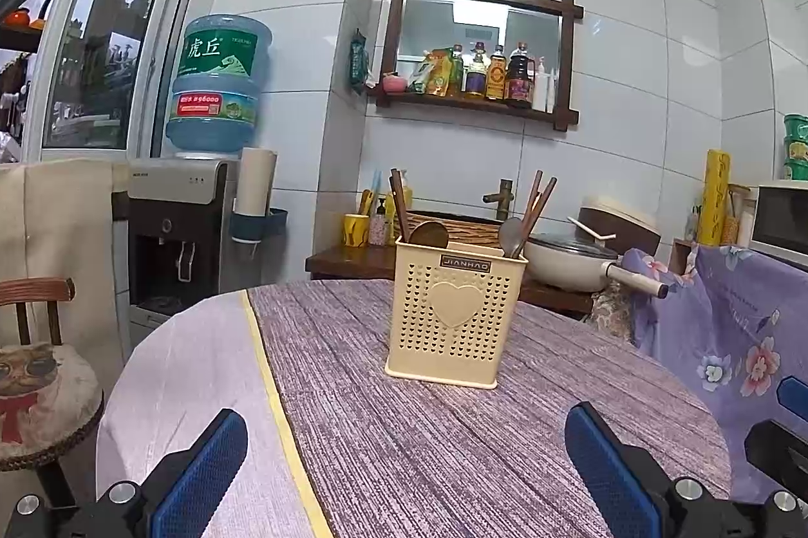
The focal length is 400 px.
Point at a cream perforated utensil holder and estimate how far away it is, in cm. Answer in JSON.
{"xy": [455, 297], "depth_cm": 41.3}
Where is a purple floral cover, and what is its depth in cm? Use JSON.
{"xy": [742, 344], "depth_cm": 79.8}
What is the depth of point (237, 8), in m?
0.95
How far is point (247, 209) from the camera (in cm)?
87.9
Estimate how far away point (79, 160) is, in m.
0.67
